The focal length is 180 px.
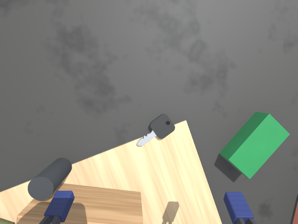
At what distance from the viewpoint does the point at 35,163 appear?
160mm

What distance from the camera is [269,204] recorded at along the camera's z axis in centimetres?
18.6

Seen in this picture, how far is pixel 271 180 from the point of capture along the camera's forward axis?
0.18 m

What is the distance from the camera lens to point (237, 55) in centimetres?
16.8

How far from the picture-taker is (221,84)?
16.9 cm

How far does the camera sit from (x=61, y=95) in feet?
0.51

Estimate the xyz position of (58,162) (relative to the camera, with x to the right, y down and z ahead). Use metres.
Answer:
(-0.077, 0.043, 0.149)

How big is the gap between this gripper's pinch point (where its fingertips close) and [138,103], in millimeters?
82

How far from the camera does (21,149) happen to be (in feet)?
0.52

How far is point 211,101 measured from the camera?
0.558 feet

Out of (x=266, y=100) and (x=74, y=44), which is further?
(x=266, y=100)

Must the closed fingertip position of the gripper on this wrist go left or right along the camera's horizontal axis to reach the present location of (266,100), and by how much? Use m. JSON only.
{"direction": "right", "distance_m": 0.118}

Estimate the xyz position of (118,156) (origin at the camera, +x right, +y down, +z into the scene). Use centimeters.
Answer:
(-2.9, 4.2, 16.4)

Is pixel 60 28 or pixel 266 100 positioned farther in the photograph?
pixel 266 100

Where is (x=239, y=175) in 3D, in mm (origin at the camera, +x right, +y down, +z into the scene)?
(93, 65, 180)

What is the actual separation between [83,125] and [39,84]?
51mm

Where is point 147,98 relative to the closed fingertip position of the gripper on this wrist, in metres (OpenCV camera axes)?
(-0.001, -0.064, 0.055)

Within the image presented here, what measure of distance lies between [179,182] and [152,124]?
6.4cm

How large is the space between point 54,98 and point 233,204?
15.7 centimetres

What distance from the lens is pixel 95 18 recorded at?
0.504 feet

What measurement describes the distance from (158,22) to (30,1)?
0.360ft

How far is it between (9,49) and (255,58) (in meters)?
0.22

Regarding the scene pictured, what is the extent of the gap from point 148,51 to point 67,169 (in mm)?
126
